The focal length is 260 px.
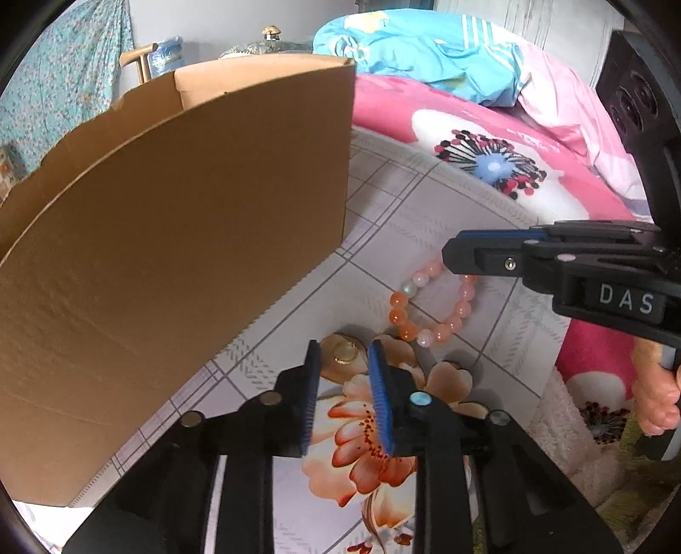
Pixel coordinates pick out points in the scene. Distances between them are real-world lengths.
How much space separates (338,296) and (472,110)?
407 millimetres

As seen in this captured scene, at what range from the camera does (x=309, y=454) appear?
0.098 meters

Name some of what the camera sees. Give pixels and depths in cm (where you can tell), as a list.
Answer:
- tall cardboard box (170,239): 6.4 cm
- floral cloth (426,222): 16.5 cm
- small gold ring (344,353)
- bead bracelet (430,305)
- pink fleece blanket (490,141): 21.2 cm

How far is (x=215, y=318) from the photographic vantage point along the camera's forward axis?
104mm

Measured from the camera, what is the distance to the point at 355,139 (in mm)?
212

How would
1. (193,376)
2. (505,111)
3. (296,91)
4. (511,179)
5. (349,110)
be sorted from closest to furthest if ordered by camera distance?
(296,91) → (349,110) → (193,376) → (511,179) → (505,111)

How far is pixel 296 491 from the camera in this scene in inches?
3.44

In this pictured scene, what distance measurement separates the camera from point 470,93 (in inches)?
14.55

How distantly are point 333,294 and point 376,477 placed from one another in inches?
3.78

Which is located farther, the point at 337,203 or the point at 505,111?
the point at 505,111

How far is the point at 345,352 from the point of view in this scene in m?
0.123

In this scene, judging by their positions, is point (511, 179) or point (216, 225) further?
point (511, 179)

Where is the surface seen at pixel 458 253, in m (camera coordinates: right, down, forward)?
(0.054, -0.016, 0.112)

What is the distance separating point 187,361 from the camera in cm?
10.3

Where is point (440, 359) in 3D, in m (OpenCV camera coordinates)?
(0.051, 0.037, 0.124)

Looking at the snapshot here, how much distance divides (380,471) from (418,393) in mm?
48

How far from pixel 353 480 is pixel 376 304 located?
9.0 cm

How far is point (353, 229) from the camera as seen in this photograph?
16.9 centimetres
